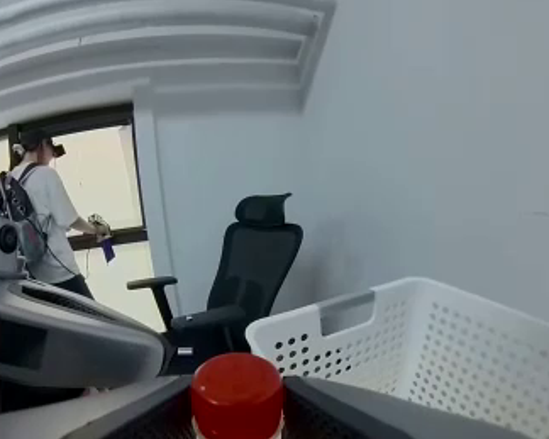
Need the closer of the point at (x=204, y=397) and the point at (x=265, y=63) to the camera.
The point at (x=204, y=397)
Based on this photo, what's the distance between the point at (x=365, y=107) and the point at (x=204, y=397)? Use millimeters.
1264 mm
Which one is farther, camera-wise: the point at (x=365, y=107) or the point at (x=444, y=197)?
The point at (x=365, y=107)
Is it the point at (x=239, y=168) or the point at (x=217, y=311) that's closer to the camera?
The point at (x=217, y=311)
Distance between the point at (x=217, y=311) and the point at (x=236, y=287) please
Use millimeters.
471 mm
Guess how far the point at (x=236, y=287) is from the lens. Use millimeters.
1234 mm
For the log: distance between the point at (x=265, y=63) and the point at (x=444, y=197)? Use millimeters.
1363 mm
